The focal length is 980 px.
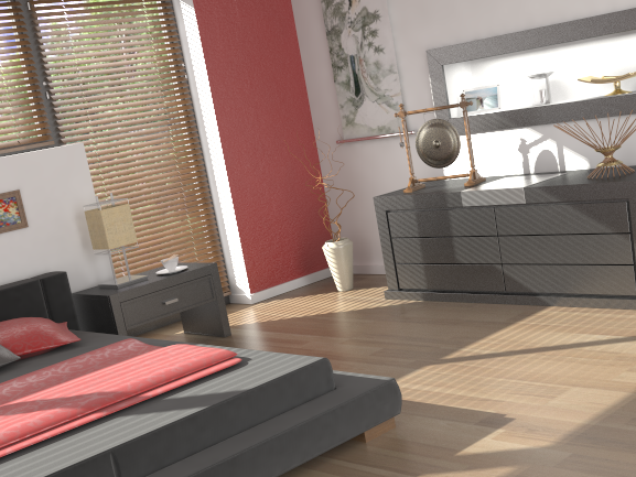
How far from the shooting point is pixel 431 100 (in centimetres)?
592

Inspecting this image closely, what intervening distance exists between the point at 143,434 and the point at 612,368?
6.11 ft

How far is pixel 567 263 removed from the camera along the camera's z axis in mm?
4789

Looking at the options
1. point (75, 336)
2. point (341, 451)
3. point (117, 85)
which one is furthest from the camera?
point (117, 85)

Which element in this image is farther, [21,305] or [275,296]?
[275,296]

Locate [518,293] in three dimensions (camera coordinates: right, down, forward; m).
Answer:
(1.05, 0.29, 5.07)

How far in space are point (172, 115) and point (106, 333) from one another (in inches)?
64.8

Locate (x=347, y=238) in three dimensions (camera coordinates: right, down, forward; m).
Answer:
(0.19, 0.00, 6.17)

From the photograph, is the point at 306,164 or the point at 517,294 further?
the point at 306,164

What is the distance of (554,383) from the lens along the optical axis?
3.71m

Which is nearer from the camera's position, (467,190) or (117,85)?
(467,190)

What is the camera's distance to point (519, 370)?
3953mm

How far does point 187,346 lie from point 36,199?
1.81 meters

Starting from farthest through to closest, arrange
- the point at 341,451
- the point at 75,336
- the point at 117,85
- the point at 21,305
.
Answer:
the point at 117,85, the point at 21,305, the point at 75,336, the point at 341,451

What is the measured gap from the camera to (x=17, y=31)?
547 centimetres

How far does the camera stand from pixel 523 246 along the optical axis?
496 cm

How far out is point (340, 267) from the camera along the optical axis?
6.14m

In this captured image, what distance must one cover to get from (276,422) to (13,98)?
3.00 m

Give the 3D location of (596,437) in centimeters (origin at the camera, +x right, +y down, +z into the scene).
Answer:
(90, 65, 312)

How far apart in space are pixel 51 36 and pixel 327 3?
175 cm

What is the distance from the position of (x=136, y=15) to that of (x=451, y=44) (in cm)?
192

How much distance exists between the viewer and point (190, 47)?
20.3 feet

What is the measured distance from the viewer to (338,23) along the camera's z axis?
6.30 metres
